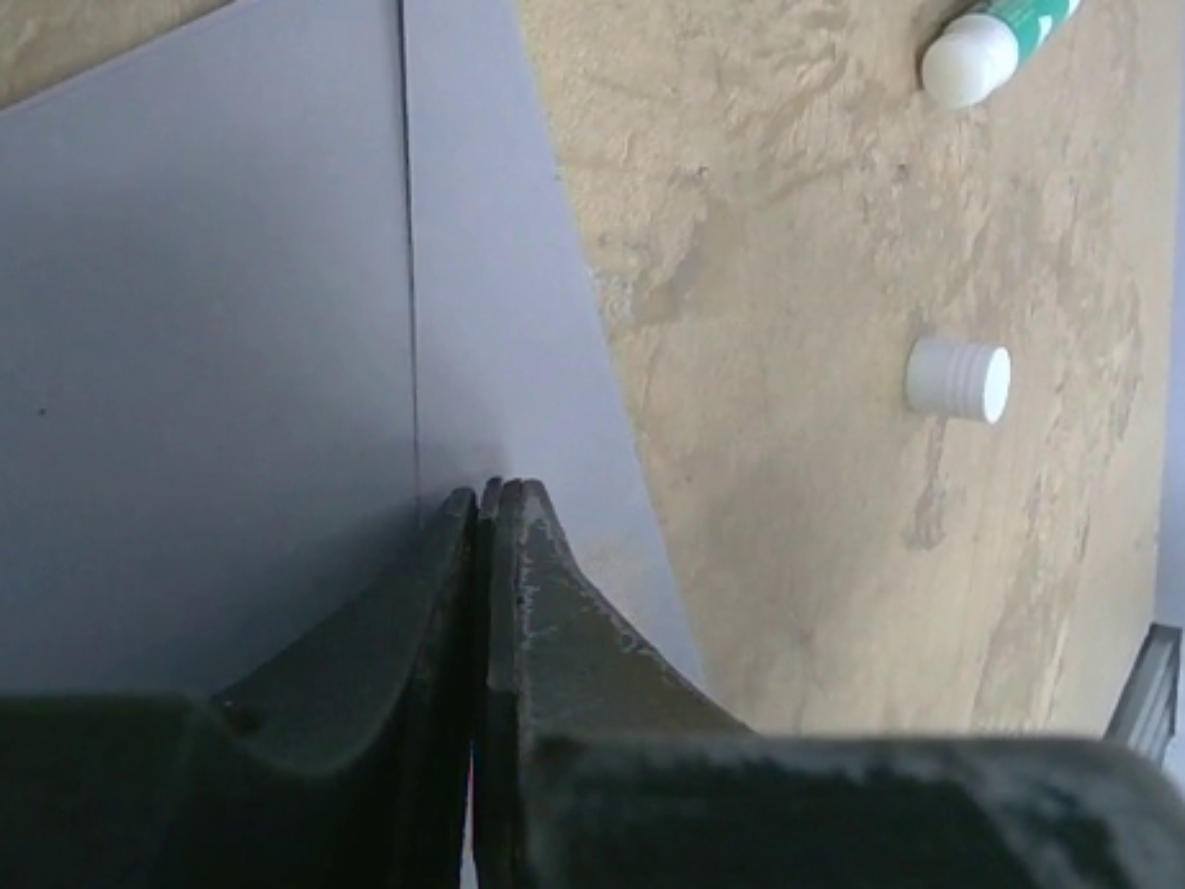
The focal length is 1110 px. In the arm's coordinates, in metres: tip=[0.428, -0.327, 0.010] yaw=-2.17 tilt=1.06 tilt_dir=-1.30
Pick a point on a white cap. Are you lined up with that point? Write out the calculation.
White cap: pixel (954, 371)
Spot straight below the gripper: (455, 489)
Offset right in the picture ≈ 0.168 m
Offset up in the picture ≈ -0.003 m
Picture right, in the arm's axes = (cos(yaw), sin(yaw)) = (cos(-2.17), sin(-2.17)) = (-0.564, -0.826)
Picture up, in the arm's axes = (-sin(yaw), cos(yaw)) = (0.826, -0.564)
Move = offset right × picture right + offset up × picture up = 0.168 × (-0.564, -0.826) + (-0.003) × (0.826, -0.564) = (-0.097, -0.137) m
Target = tip + move = (0.428, -0.327) + (-0.097, -0.137) = (0.331, -0.464) m
Length of the move = √((-0.097)² + (-0.137)²) = 0.168 m
Lined up (within 0.02 m)? 0.168 ≥ 0.02, so no
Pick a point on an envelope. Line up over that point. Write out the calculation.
Envelope: pixel (24, 425)
Spot straight below the gripper: (455, 489)
Offset right in the picture ≈ -0.059 m
Offset up in the picture ≈ 0.018 m
Picture right, in the arm's axes = (cos(yaw), sin(yaw)) = (cos(-2.17), sin(-2.17)) = (-0.564, -0.826)
Picture up, in the arm's axes = (-sin(yaw), cos(yaw)) = (0.826, -0.564)
Move = offset right × picture right + offset up × picture up = -0.059 × (-0.564, -0.826) + 0.018 × (0.826, -0.564) = (0.048, 0.039) m
Target = tip + move = (0.428, -0.327) + (0.048, 0.039) = (0.476, -0.288) m
Length of the move = √(0.048² + 0.039²) = 0.062 m
Lined up already (within 0.02 m)? 0.062 ≥ 0.02, so no
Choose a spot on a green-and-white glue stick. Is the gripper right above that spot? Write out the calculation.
Green-and-white glue stick: pixel (985, 44)
Spot straight below the gripper: (455, 489)
Offset right in the picture ≈ 0.163 m
Offset up in the picture ≈ 0.076 m
Picture right, in the arm's axes = (cos(yaw), sin(yaw)) = (cos(-2.17), sin(-2.17)) = (-0.564, -0.826)
Picture up, in the arm's axes = (-sin(yaw), cos(yaw)) = (0.826, -0.564)
Move = offset right × picture right + offset up × picture up = 0.163 × (-0.564, -0.826) + 0.076 × (0.826, -0.564) = (-0.029, -0.178) m
Target = tip + move = (0.428, -0.327) + (-0.029, -0.178) = (0.399, -0.505) m
Length of the move = √((-0.029)² + (-0.178)²) = 0.180 m
Lined up (within 0.02 m)? 0.180 ≥ 0.02, so no
